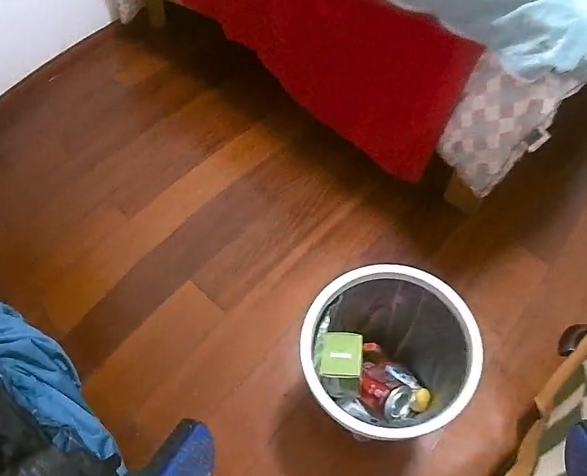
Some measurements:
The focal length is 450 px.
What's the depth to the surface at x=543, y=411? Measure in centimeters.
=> 64.2 cm
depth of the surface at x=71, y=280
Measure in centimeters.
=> 96.0 cm
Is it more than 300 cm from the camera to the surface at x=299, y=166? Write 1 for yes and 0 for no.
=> 0
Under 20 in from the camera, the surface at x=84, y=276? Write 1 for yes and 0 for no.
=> 0
